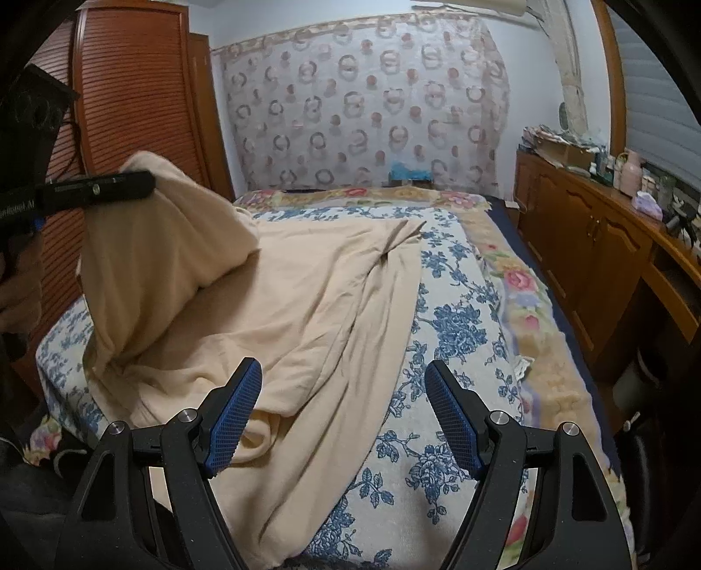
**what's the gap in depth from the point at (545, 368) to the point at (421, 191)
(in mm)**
931 mm

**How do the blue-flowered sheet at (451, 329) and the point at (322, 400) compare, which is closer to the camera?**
the point at (322, 400)

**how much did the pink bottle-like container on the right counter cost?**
can't tell from a photo

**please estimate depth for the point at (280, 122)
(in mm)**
1906 mm

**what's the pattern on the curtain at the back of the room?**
It has rows of ring shapes with smaller round dots between them.

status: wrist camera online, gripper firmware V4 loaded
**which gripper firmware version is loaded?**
V4

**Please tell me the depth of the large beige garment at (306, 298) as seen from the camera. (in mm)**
248 mm

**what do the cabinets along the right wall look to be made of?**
wood, by the look of it

